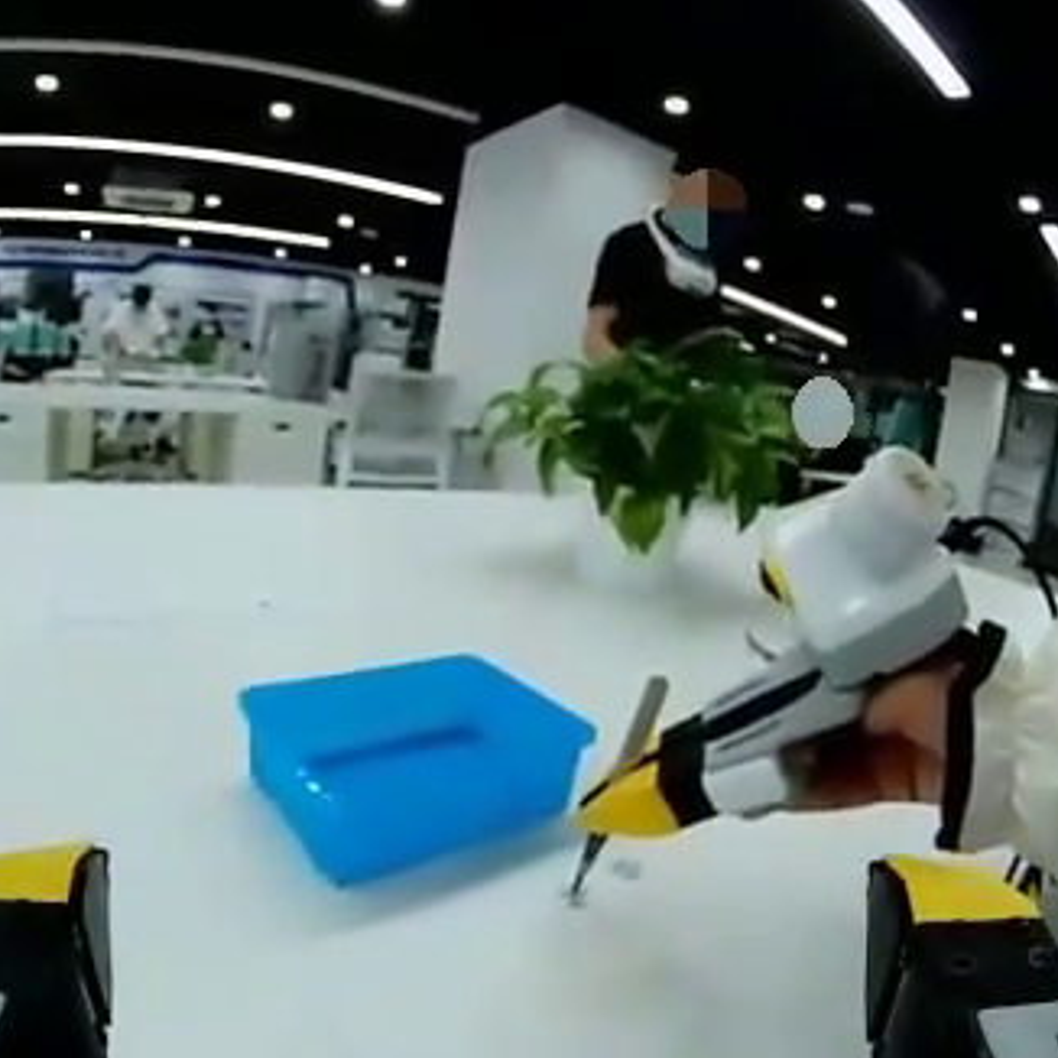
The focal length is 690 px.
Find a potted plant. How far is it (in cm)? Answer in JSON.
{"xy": [676, 430], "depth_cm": 73.4}
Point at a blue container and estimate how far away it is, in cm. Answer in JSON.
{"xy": [404, 764], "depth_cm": 39.6}
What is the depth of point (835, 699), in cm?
22.7
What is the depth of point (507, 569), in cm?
85.3
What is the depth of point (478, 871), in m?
0.312
